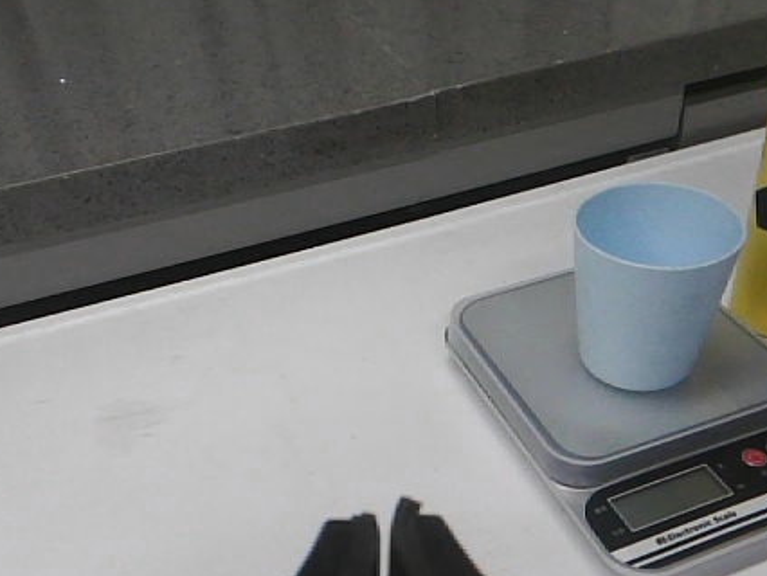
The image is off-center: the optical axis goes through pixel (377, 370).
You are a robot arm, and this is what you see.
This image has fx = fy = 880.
Question: What are the coordinates, in cm, of the cup in a camera-centered frame with axes x right, y up, z forward?
Answer: [14.1, 6.4, 44.7]

